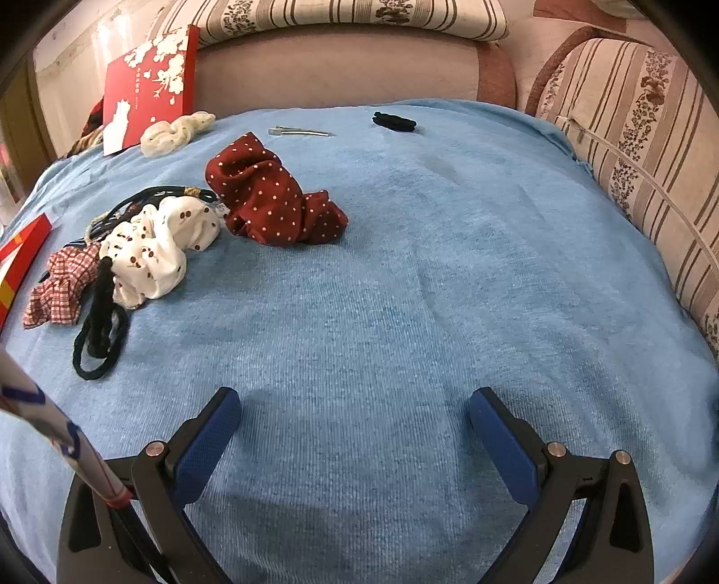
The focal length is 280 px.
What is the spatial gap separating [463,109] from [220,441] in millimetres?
547

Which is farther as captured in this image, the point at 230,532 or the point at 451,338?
the point at 451,338

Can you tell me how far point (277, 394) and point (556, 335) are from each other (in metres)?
0.145

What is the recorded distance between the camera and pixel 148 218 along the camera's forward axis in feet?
0.490

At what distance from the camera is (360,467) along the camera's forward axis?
9.5 cm

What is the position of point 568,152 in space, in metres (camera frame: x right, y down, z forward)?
(0.367, -0.273, 0.308)

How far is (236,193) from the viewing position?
4.75 inches

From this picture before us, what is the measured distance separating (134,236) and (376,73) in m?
0.480

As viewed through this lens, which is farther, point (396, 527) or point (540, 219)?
point (540, 219)

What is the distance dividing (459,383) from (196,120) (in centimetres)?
45.0

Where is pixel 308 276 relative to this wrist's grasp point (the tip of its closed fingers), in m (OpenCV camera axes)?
(-0.027, -0.056, 0.021)

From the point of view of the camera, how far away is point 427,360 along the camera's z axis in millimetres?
121

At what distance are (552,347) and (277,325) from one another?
0.471 feet

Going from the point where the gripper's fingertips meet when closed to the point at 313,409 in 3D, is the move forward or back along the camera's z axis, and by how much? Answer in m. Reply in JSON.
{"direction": "back", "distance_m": 0.020}

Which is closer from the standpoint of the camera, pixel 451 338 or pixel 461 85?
pixel 451 338

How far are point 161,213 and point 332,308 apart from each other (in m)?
0.119

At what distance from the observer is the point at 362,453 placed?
98 millimetres

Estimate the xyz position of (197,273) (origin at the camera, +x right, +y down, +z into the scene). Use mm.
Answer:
(-99, -23, 153)

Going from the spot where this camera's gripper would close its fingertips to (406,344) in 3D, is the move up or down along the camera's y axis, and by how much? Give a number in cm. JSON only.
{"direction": "up", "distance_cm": 2.1}

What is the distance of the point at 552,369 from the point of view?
11.1 cm

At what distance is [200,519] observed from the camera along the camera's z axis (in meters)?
0.076

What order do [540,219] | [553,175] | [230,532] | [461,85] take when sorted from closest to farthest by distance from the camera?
[230,532]
[540,219]
[553,175]
[461,85]

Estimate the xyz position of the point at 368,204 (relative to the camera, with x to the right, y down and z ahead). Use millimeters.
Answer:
(9, -75, 186)

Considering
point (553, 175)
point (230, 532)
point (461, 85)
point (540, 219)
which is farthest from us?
point (461, 85)

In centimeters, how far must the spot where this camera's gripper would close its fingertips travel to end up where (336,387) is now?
1.7

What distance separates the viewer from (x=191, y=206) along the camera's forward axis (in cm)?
13.5

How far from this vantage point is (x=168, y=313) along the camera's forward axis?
0.446 feet
